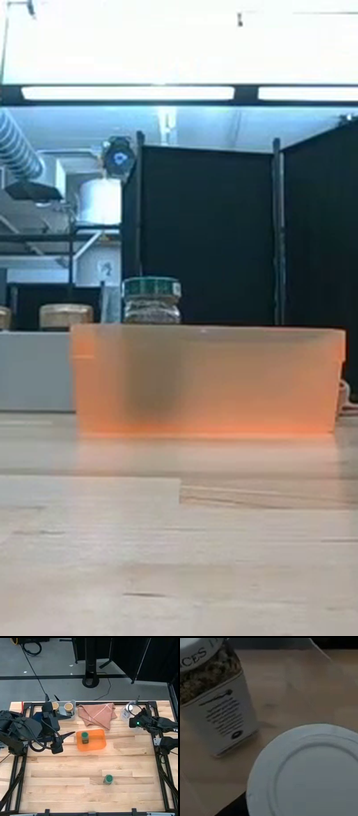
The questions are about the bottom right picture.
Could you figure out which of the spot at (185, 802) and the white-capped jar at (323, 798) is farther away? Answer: the spot at (185, 802)
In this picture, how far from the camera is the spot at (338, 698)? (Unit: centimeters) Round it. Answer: That's 24 cm.
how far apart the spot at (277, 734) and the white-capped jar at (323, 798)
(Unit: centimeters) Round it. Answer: Somewhere around 15 cm.
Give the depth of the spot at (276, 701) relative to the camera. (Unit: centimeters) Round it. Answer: I'd estimate 24 cm.
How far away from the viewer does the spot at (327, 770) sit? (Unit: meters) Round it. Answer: Close to 0.08 m.
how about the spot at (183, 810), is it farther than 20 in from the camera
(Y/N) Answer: N
